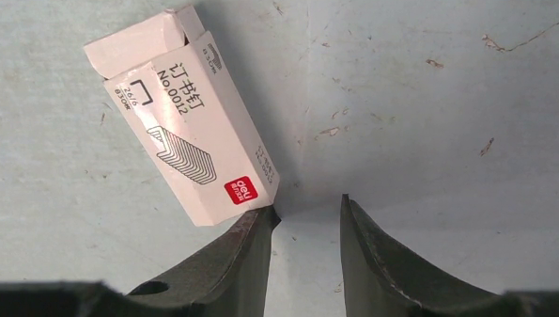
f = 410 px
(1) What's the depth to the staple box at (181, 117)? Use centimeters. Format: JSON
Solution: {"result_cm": 11.5}
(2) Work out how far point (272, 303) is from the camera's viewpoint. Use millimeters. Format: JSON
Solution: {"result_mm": 176}
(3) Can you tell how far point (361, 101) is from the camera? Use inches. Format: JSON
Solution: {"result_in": 5.1}
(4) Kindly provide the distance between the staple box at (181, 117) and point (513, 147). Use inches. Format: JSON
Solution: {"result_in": 4.4}
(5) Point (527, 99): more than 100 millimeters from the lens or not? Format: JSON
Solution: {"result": true}
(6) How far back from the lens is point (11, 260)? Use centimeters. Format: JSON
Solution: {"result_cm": 16.9}
